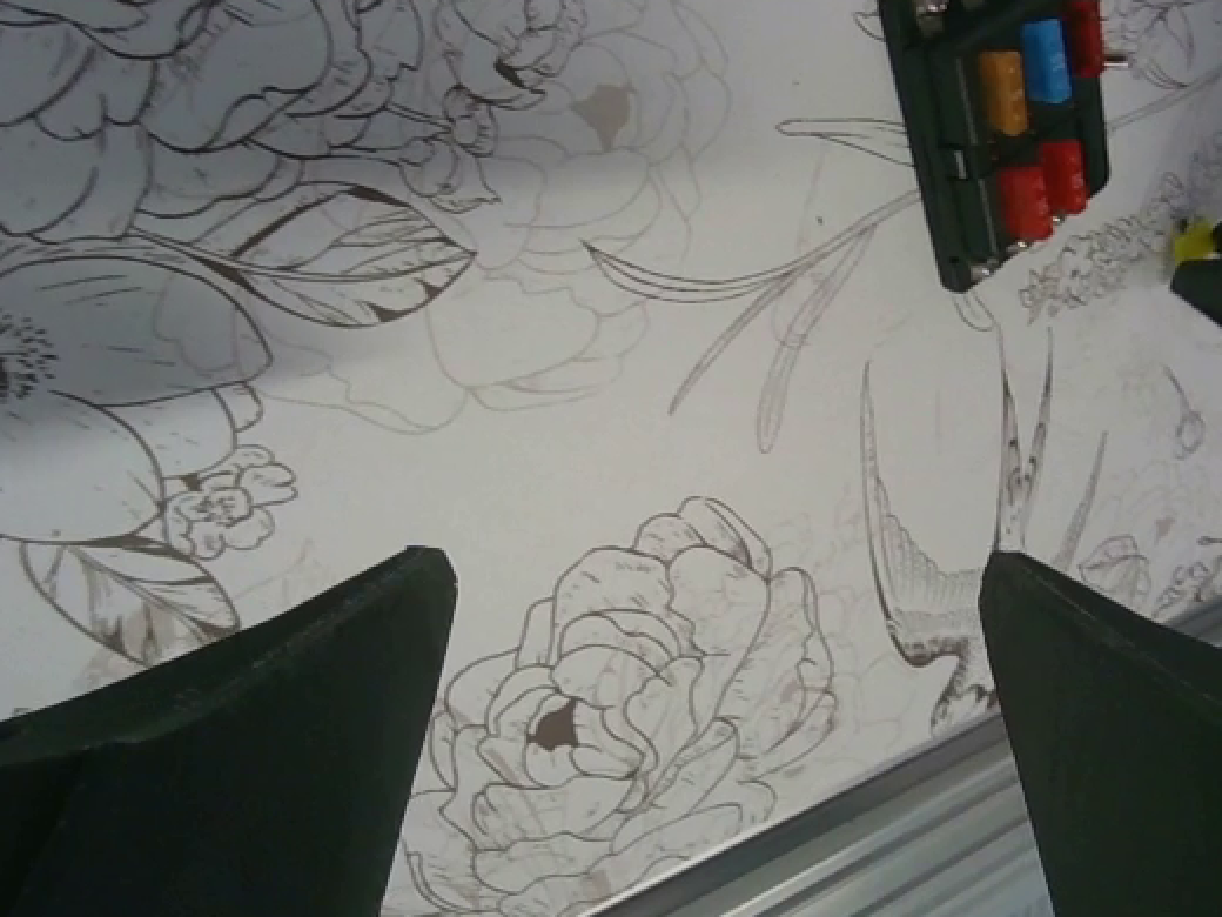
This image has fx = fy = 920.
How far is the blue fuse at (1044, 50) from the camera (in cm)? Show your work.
Actual size ≈ 1.8 cm
Edges: (1042, 22), (1050, 102)
Size in pixels = √((1050 − 1042)² + (102 − 22)²) = 80 px
Depth = focal length × actual size ÷ size in pixels = 920 × 1.8 ÷ 80 = 20.7 cm
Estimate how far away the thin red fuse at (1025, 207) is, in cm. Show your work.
Actual size ≈ 1.9 cm
Edges: (1021, 168), (1030, 243)
Size in pixels = √((1030 − 1021)² + (243 − 168)²) = 76 px
Depth = focal length × actual size ÷ size in pixels = 920 × 1.9 ÷ 76 = 23.0 cm
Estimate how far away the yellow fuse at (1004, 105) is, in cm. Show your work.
Actual size ≈ 1.9 cm
Edges: (998, 53), (1008, 135)
Size in pixels = √((1008 − 998)² + (135 − 53)²) = 83 px
Depth = focal length × actual size ÷ size in pixels = 920 × 1.9 ÷ 83 = 21.1 cm
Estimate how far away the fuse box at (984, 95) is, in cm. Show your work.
Actual size ≈ 5.1 cm
Edges: (903, 114), (1102, 69)
Size in pixels = √((1102 − 903)² + (114 − 69)²) = 204 px
Depth = focal length × actual size ÷ size in pixels = 920 × 5.1 ÷ 204 = 23.0 cm
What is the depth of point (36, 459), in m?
0.158
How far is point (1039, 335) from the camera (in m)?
0.299
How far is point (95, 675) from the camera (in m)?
0.176
